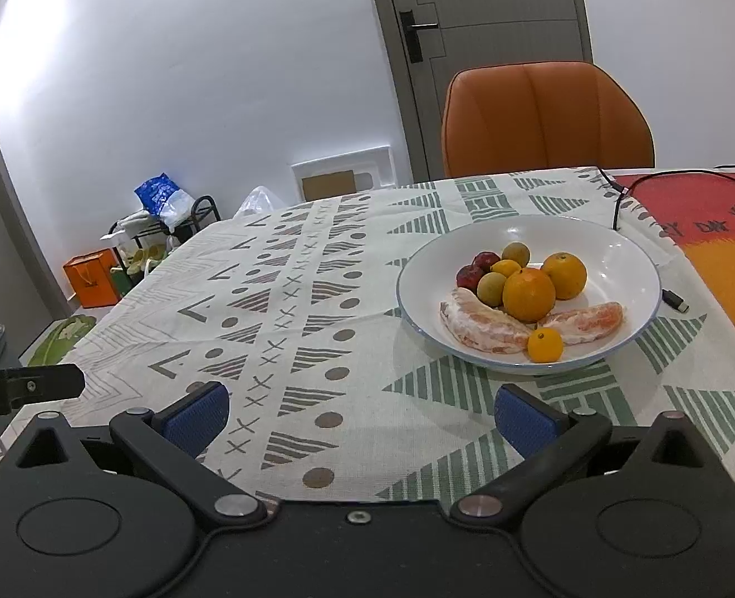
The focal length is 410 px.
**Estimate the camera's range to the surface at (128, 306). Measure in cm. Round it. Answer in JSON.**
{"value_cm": 49}

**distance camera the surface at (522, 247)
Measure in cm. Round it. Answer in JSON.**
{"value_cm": 35}

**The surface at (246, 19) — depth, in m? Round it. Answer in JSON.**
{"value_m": 1.48}

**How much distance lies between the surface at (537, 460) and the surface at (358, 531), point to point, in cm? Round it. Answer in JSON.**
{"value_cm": 4}

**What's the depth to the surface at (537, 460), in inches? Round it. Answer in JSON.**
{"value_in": 3}

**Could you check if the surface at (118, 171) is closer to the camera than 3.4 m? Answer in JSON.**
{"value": true}

